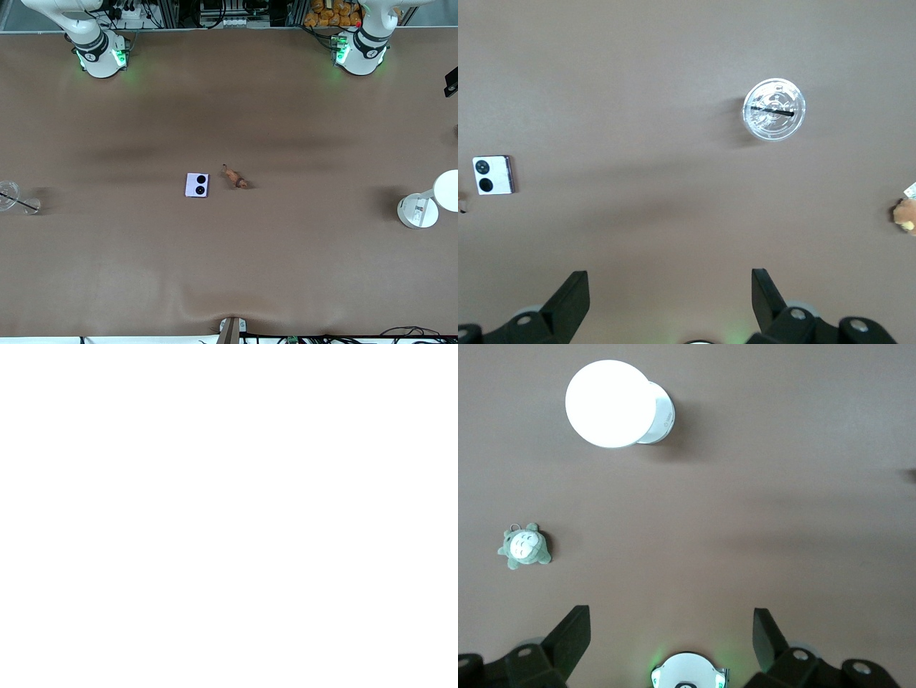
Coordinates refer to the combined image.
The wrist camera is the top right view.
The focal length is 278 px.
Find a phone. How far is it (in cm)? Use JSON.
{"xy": [493, 176], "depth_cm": 60.7}
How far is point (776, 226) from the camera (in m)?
0.615
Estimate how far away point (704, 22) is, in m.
0.543
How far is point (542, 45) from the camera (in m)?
0.565
